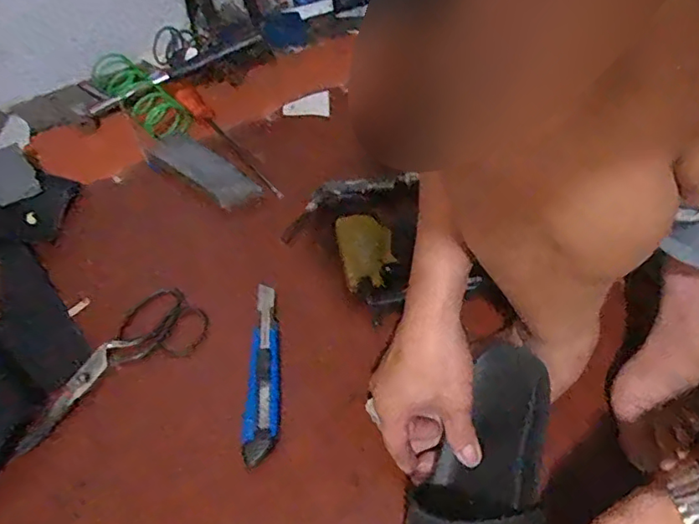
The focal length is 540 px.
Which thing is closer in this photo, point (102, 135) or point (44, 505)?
point (44, 505)

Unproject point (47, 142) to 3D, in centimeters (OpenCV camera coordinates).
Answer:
(-36.7, -14.6, 69.6)

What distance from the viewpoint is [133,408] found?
521 mm

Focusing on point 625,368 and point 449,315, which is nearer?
point 449,315

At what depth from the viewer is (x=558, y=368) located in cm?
45.0

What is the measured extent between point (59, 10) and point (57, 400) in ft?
1.670

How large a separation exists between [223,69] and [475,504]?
25.80 inches

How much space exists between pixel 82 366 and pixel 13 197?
9.04 inches

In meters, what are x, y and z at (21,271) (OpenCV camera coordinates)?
(-0.337, 0.010, 0.590)

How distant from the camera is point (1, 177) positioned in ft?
2.114

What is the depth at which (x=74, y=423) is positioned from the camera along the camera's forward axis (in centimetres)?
51.1

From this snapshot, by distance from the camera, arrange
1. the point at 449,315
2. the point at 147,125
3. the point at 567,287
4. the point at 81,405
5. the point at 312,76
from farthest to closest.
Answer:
1. the point at 312,76
2. the point at 147,125
3. the point at 81,405
4. the point at 449,315
5. the point at 567,287

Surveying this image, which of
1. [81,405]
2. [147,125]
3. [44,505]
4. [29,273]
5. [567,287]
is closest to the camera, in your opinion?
[567,287]

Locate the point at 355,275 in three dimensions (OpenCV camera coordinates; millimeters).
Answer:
(7, 15, 577)

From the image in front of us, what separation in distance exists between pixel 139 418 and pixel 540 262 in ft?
1.292

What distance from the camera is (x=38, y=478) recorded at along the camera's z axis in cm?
48.3

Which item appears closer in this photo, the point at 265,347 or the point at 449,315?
the point at 449,315

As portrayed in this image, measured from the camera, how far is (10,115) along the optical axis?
0.735 metres

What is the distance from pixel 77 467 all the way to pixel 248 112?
0.485m

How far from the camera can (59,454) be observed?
49.5cm

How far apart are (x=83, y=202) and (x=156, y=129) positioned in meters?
0.129

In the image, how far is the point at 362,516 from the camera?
18.10 inches

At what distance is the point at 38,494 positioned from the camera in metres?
0.477
